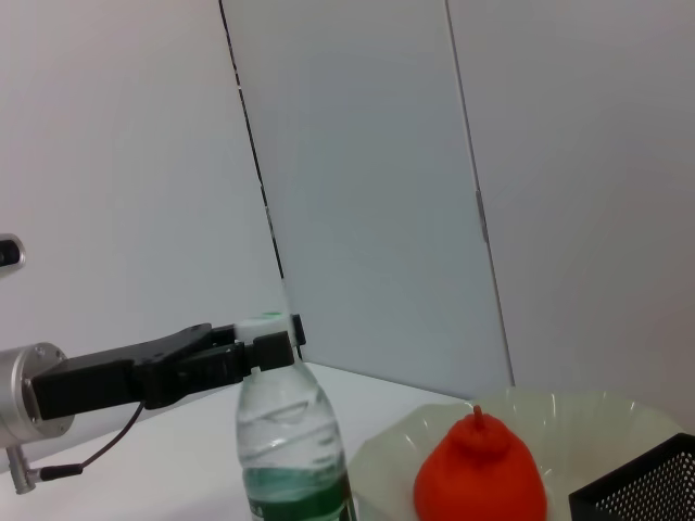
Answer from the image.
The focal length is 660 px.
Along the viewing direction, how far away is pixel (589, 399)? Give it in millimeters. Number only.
488
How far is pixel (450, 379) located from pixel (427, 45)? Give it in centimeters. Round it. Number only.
34
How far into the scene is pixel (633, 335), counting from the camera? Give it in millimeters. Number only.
507
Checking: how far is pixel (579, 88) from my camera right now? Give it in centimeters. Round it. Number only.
49
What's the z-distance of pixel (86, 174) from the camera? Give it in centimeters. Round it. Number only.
79
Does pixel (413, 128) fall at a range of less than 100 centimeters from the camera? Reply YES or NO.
YES
